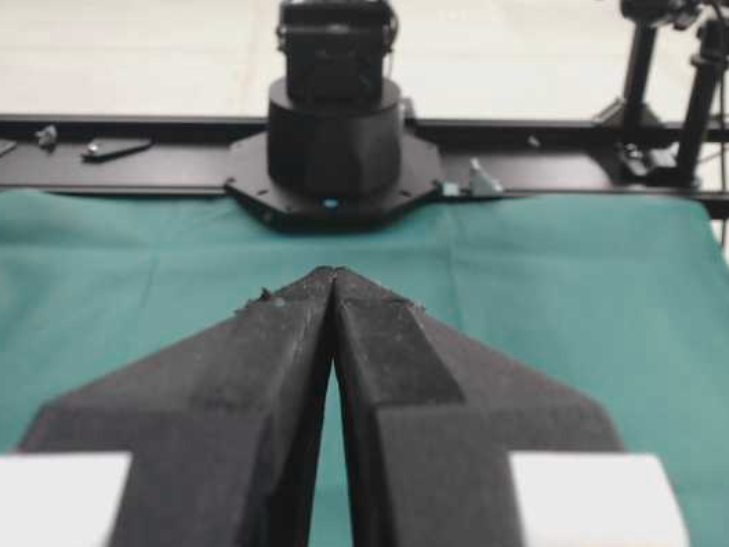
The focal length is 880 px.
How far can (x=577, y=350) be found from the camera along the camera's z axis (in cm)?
59.5

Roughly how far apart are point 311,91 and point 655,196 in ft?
1.047

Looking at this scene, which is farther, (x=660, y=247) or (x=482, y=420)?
(x=660, y=247)

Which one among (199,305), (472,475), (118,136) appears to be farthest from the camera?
(118,136)

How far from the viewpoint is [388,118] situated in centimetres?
70.5

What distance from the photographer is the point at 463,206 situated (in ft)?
2.472

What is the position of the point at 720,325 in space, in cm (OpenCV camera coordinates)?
(24.9, 3.6, 62.9)

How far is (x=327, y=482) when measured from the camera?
466 mm

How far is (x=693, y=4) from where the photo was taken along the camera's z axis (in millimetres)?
711

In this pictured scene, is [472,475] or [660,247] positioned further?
[660,247]

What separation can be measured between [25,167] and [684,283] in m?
0.570

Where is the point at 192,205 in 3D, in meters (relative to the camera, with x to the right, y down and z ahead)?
(-0.145, -0.058, 0.738)

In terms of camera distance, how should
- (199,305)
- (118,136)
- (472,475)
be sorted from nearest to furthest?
(472,475)
(199,305)
(118,136)

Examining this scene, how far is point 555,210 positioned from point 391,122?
16.1 cm

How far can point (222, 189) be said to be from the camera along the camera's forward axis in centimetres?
75.0

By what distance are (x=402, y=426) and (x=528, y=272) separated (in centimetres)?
62.2

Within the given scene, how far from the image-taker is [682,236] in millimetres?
725

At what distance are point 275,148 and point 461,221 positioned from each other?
165mm

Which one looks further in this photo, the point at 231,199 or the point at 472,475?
the point at 231,199

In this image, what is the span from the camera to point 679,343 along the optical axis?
60.9cm

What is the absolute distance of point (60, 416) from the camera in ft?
0.198

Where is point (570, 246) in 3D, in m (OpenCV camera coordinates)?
(0.163, -0.021, 0.705)
